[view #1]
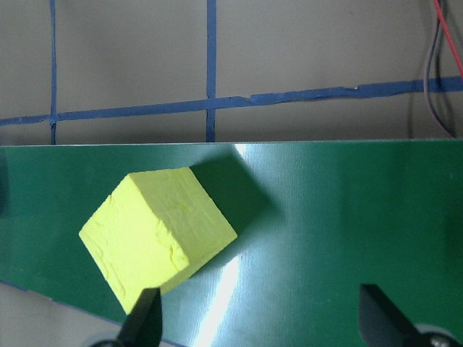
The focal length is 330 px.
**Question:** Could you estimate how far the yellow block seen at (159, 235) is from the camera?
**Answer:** Approximately 18.8cm.

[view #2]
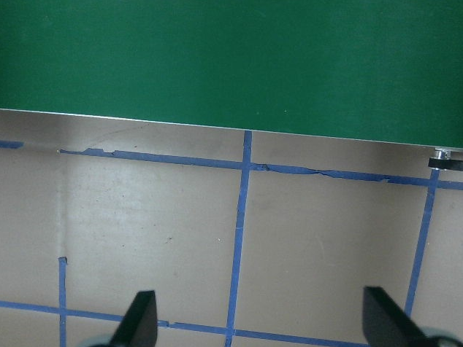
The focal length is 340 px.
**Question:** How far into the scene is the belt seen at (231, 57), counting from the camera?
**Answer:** Approximately 35.2cm.

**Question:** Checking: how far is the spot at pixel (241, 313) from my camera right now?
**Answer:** Approximately 47.7cm.

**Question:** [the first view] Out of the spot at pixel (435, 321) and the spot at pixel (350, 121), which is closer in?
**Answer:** The spot at pixel (435, 321).

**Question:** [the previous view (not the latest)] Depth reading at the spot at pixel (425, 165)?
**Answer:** Approximately 16.9cm.

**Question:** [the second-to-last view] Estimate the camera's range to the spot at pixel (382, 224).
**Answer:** Approximately 18.2cm.

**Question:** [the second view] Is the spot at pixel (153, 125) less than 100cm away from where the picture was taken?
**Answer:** Yes.

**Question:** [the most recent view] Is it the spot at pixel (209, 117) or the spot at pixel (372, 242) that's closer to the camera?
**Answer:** The spot at pixel (209, 117).

